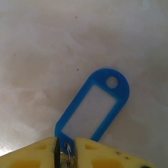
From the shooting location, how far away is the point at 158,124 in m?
0.098

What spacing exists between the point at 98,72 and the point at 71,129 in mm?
33

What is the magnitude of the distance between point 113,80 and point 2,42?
6.3 cm

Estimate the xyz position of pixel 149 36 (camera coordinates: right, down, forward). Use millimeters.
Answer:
(32, -23, 96)

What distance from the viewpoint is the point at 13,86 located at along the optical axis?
0.102 metres

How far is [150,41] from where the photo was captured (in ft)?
0.315

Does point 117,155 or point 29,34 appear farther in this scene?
point 29,34

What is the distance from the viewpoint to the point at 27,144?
10.3 centimetres

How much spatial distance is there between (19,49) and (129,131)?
0.072 metres

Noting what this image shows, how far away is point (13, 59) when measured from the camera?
3.97 inches

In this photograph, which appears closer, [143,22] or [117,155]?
[117,155]

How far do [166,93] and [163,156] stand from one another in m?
0.031

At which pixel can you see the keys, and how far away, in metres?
(93, 111), 0.100 metres

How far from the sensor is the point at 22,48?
100 mm

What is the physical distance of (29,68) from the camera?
0.330ft

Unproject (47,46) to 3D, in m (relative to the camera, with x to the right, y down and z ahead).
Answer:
(-0.019, -0.020, 0.099)

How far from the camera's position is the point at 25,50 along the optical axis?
100 mm

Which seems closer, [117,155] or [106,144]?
[117,155]
